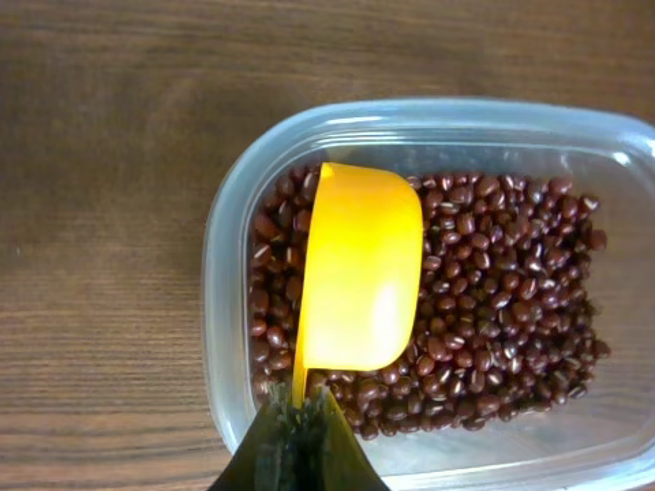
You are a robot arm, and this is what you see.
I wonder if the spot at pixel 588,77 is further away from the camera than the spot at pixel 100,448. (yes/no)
yes
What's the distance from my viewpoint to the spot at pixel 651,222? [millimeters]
157 mm
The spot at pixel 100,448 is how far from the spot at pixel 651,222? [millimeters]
220 mm
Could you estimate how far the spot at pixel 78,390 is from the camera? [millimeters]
169 mm
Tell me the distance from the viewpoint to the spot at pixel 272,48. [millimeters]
196 mm
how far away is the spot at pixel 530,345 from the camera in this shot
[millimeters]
170 mm
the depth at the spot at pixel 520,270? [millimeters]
169 mm
